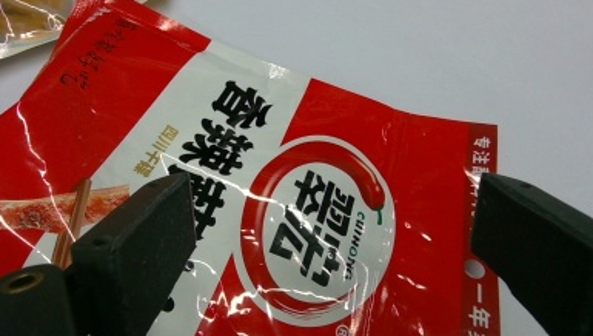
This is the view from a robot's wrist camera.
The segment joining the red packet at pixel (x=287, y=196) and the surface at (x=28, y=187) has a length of 8.9 cm.
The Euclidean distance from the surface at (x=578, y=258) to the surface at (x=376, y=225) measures 8.2 cm.
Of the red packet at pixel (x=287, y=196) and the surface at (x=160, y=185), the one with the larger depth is the red packet at pixel (x=287, y=196).
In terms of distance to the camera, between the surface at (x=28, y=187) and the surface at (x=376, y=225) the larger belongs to the surface at (x=376, y=225).
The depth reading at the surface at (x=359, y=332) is 11.9 cm.
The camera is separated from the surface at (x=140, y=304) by 6.8 cm.
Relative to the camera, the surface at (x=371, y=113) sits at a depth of 17.7 cm.
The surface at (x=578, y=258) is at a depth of 6.2 cm.
